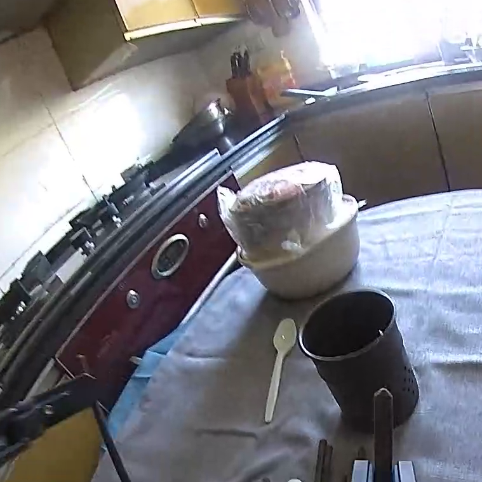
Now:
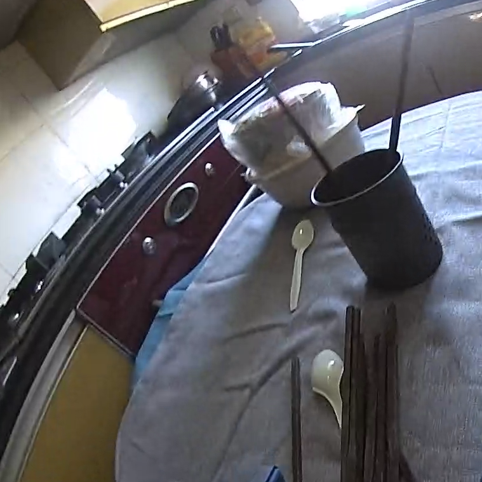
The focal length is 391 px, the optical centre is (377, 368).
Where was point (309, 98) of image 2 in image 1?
[312, 189]
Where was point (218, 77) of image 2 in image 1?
[230, 107]
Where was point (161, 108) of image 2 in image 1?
[169, 129]
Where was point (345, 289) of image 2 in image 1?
[320, 415]
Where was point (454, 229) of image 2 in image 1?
[433, 373]
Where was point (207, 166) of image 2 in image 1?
[201, 217]
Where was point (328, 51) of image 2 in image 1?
[341, 107]
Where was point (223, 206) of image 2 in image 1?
[210, 260]
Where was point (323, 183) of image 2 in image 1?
[312, 318]
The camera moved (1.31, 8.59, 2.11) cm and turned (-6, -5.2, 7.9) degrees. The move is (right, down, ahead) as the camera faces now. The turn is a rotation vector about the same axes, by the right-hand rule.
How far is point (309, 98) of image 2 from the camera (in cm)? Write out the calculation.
In image 1: (312, 189)
Lens distortion: too large to triangulate
Depth by eye ≈ 40.3 cm
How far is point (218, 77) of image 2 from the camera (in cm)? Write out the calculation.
In image 1: (230, 107)
Lens distortion: too large to triangulate
Depth by eye ≈ 121.5 cm
